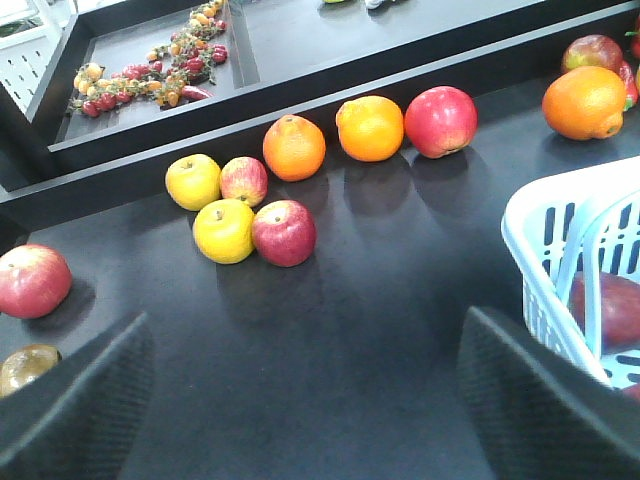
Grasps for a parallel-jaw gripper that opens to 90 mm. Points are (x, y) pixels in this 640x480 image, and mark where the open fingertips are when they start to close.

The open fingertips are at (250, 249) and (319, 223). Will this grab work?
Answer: Yes

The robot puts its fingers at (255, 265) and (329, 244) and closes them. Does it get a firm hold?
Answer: No

